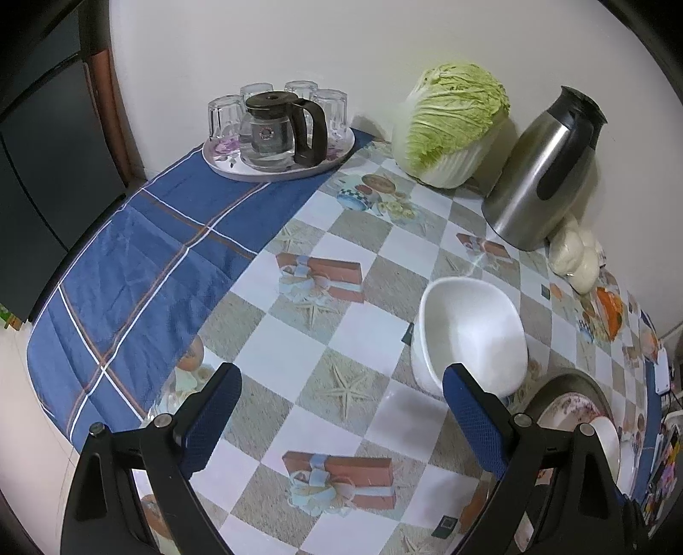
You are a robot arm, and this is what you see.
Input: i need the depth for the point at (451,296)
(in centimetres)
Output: 23.2 centimetres.
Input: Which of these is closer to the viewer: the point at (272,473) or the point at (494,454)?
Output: The point at (494,454).
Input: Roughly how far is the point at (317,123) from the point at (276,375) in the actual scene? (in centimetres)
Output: 31.2 centimetres.
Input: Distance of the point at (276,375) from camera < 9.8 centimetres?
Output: No.
